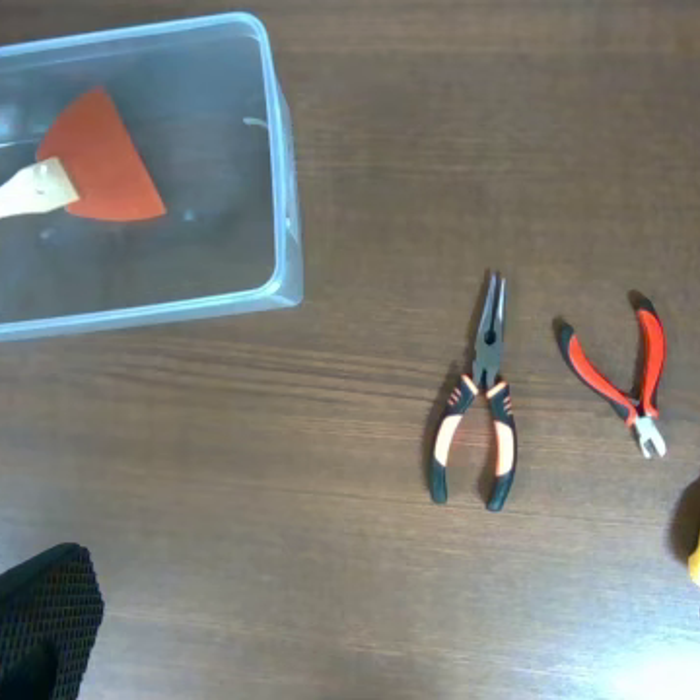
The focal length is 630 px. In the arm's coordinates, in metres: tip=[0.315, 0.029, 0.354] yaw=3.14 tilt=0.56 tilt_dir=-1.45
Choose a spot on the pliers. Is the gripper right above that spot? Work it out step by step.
Pliers: pixel (487, 380)
Going straight down, the gripper lands at: (440, 459)
Error right in the picture ≈ 0.034 m
Error up in the picture ≈ 0.056 m
Picture right, in the arm's axes = (cos(yaw), sin(yaw)) = (cos(3.14), sin(3.14)) = (-1.000, 0.002)
Picture up, in the arm's axes = (-sin(yaw), cos(yaw)) = (-0.002, -1.000)
Move = error right * picture right + error up * picture up = 0.034 * (-1.000, 0.002) + 0.056 * (-0.002, -1.000) = (-0.034, -0.056) m
New position = tip + move = (0.315, 0.029) + (-0.034, -0.056) = (0.281, -0.027) m
Distance to move = sqrt((-0.034)^2 + (-0.056)^2) = 0.066 m
Lined up (within 0.02 m)? 0.066 >= 0.02, so no
